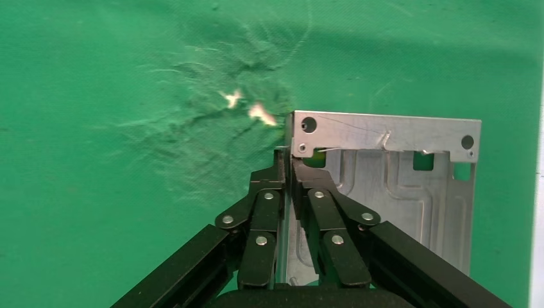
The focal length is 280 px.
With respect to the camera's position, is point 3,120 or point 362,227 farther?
point 3,120

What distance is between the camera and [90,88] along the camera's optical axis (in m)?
0.159

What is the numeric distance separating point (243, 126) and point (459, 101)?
0.147m

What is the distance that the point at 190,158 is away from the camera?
0.167 meters

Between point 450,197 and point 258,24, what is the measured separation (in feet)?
0.497

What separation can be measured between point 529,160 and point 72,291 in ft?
1.026

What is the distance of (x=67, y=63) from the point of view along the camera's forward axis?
6.17 inches

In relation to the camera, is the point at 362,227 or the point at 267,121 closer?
the point at 362,227

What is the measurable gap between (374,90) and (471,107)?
0.072 m

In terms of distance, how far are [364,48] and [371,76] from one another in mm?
18

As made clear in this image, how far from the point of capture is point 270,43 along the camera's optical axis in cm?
17.1

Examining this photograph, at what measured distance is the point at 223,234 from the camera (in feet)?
0.304

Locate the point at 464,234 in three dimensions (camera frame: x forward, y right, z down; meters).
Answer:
(0.157, 0.108, 0.044)

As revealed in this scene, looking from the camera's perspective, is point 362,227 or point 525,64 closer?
point 362,227

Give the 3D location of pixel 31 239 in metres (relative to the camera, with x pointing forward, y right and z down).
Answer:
(0.158, -0.138, 0.047)

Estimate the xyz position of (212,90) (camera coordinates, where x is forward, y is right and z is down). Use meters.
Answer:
(0.167, -0.037, -0.040)

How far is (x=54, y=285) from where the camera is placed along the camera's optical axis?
0.160 m

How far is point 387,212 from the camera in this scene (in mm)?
159

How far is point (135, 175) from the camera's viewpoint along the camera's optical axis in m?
0.164

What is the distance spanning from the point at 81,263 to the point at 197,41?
0.482 feet

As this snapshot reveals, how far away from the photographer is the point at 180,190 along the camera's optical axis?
0.167 m
